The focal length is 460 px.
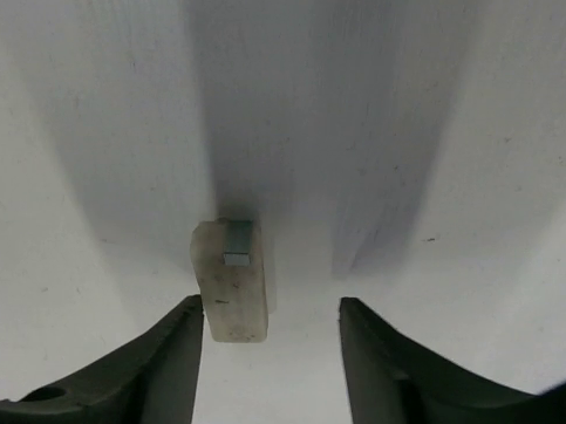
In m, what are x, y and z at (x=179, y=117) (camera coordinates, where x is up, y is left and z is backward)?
(0.023, 0.025, -0.111)

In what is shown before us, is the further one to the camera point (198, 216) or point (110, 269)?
point (110, 269)

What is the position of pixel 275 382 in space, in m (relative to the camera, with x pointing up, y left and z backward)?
(-0.083, 0.004, -0.221)

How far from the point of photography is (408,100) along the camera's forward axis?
0.349ft

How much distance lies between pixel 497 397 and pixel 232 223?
0.288 feet

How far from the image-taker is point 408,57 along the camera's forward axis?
9.9 centimetres

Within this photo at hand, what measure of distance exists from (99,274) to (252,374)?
0.093m

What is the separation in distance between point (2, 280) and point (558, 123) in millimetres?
179

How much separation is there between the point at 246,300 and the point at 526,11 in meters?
0.106

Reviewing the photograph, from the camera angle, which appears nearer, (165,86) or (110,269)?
(165,86)

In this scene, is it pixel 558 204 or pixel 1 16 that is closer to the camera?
pixel 1 16

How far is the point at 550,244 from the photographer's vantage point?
14.3 cm

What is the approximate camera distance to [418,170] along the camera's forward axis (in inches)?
4.80

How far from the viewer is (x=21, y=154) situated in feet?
0.392

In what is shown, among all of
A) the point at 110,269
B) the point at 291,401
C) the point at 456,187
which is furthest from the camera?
the point at 291,401

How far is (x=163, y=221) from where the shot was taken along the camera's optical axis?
13.8cm

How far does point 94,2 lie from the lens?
0.091 m

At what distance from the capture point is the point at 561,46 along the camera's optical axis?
9.7 centimetres

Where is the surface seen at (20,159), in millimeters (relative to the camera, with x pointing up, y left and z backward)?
(14, 70, -121)

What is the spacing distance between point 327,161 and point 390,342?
0.158ft

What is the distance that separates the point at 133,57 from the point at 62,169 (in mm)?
42

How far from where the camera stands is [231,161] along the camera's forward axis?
0.395 feet

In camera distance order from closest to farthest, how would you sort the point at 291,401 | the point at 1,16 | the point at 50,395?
the point at 50,395 < the point at 1,16 < the point at 291,401
